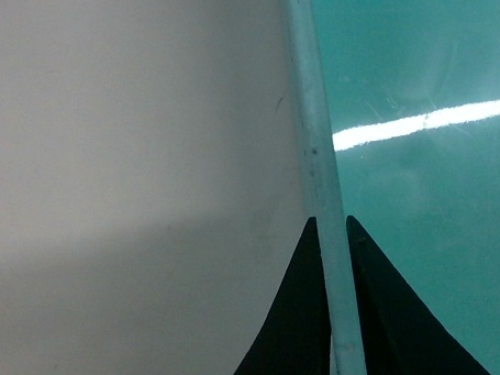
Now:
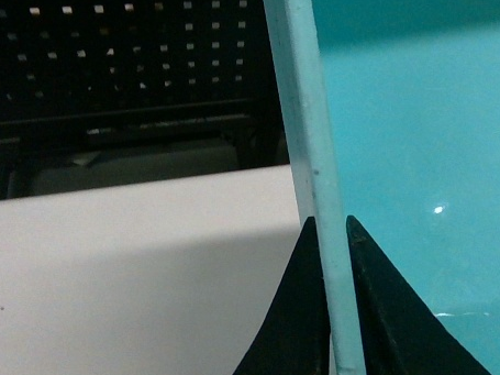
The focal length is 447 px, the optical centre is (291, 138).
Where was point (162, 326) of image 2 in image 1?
[118, 2]
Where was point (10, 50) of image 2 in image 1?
out of view
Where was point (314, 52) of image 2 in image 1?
moved
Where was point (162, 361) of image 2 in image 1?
[119, 61]
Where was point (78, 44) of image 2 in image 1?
out of view
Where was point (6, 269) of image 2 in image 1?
out of view
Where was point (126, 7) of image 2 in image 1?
out of view
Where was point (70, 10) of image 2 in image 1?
out of view
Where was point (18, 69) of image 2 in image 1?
out of view
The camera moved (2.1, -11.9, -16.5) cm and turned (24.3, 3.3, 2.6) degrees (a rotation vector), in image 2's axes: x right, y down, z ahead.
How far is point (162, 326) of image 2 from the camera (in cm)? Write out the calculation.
Same point in image 1: (118, 2)
Lens distortion: small
With the camera's turn undone = (118, 2) rotated by (-24.3, -3.3, -2.6) degrees = (92, 203)
Shift in y = 203 - 326 = -123 px
Pixels from centre = 203 - 138 = 65 px
Depth = (focal length · move down - pixels from centre · move ahead) / shift = (447 · (-11.9) - 65 · (-16.5)) / (-123) = (-5319.3 - (-1072.5)) / (-123) = -4246.8 / (-123) = 34.5 cm
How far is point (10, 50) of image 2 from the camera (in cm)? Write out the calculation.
Same point in image 1: out of view, so can't triangulate
Depth by eye ≈ 58.6 cm
